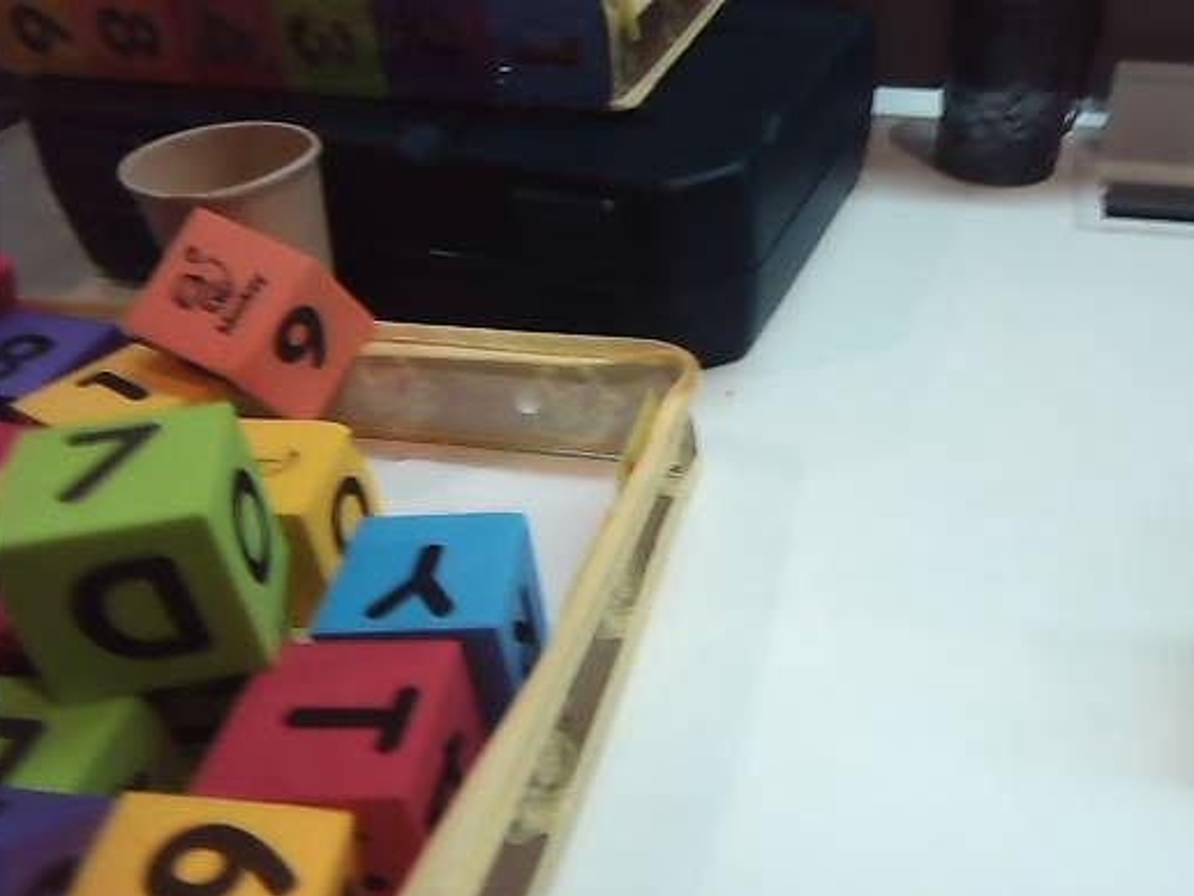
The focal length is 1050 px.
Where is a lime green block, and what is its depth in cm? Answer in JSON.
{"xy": [137, 560], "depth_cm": 24.2}
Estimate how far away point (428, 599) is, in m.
0.286
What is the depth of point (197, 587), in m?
0.249
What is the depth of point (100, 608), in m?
0.248
